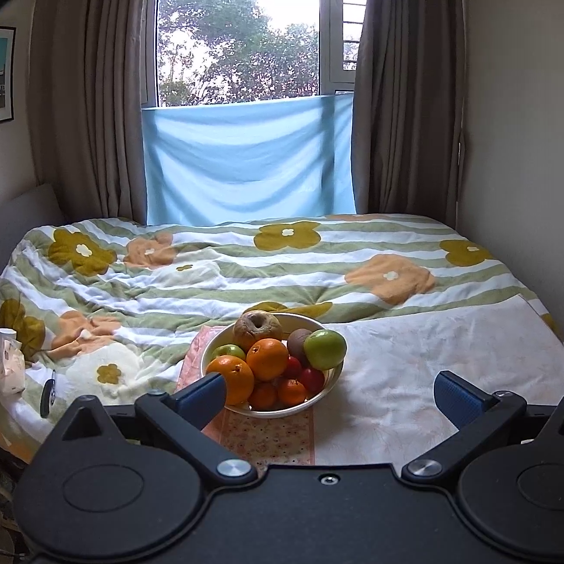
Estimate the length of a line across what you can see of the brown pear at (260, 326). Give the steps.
True size ≈ 7.0 cm
Endpoints: (231, 336), (279, 321)
Size in the image = sqrt((279 - 231)^2 + (336 - 321)^2) = 50 px
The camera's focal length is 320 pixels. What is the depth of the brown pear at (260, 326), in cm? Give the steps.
Depth = focal length * true size / size in the image = 320 * 7.0 / 50 = 44.8 cm
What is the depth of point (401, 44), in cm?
113.4
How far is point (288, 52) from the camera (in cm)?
126.4
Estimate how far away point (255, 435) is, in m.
0.365
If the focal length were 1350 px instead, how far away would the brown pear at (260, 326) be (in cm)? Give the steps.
Depth = focal length * true size / size in the image = 1350 * 7.0 / 50 = 189.0 cm
